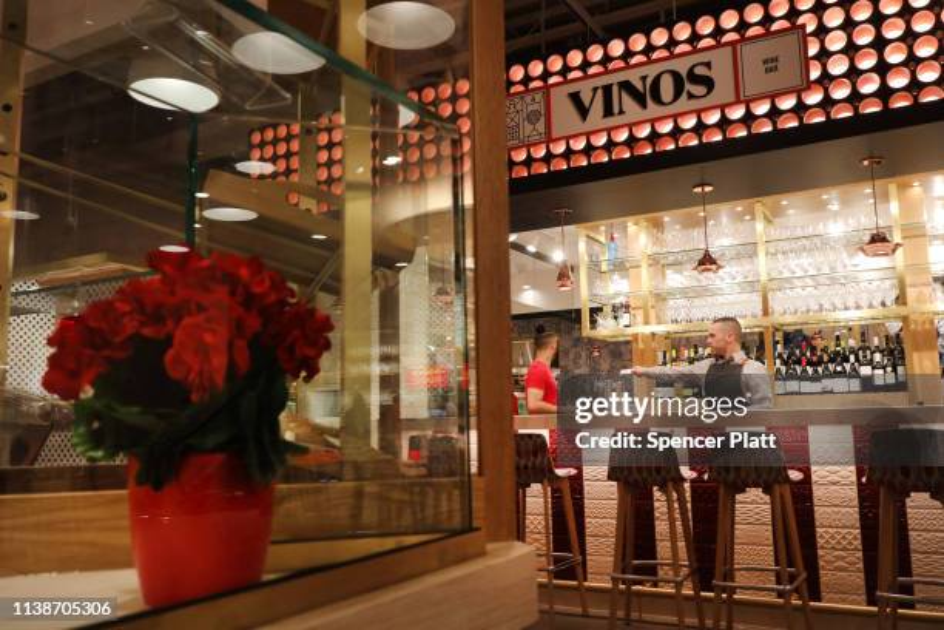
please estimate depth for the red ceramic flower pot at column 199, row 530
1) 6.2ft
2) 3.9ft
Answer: 2)
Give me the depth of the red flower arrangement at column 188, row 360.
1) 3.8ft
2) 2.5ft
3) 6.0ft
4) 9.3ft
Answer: 1)
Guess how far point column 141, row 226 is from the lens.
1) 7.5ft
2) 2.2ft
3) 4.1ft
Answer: 3)
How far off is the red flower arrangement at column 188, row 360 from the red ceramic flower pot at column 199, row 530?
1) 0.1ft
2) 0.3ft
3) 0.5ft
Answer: 3)
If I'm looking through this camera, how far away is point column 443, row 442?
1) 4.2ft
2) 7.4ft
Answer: 1)
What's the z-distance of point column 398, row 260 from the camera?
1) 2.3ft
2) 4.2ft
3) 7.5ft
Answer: 2)
